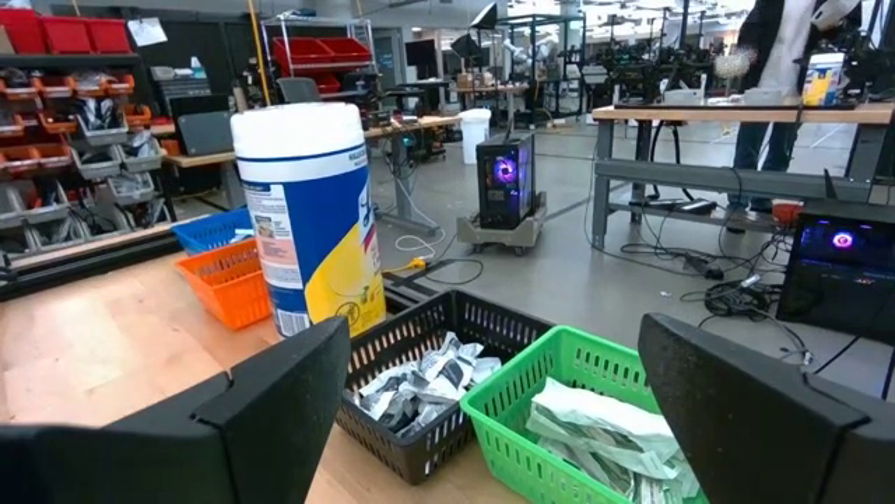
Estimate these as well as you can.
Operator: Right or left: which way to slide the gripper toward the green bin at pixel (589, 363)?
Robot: right
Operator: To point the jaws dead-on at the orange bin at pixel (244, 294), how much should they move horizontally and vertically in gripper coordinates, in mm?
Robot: 214 to the left and 138 down
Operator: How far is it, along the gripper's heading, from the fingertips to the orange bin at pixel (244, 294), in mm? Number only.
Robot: 306
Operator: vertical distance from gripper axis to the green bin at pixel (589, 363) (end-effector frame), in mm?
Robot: 127 down
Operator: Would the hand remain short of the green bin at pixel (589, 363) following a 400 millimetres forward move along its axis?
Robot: nope
